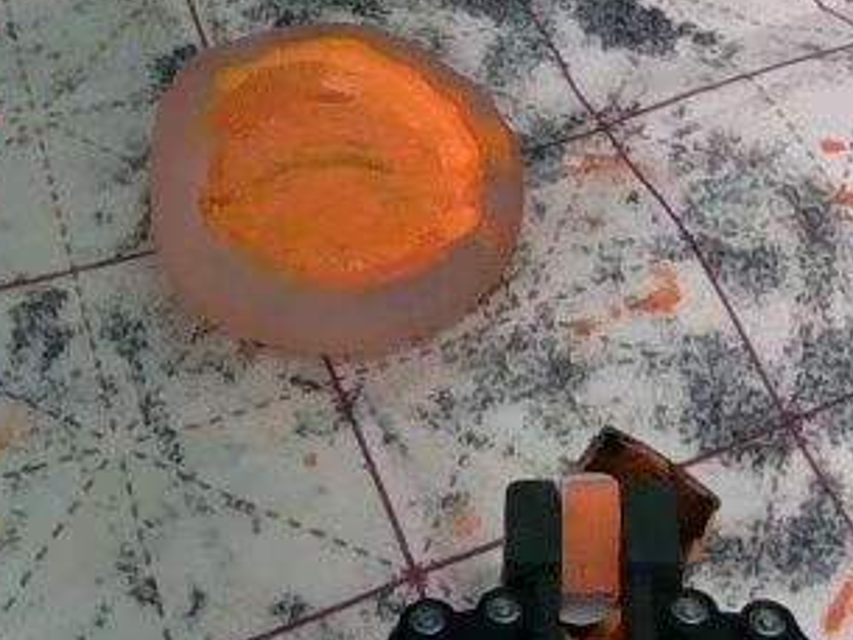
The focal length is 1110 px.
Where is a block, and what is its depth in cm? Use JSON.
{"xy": [591, 546], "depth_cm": 15.0}
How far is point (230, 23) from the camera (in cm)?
32.4
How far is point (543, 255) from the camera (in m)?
0.288
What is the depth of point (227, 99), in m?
0.288
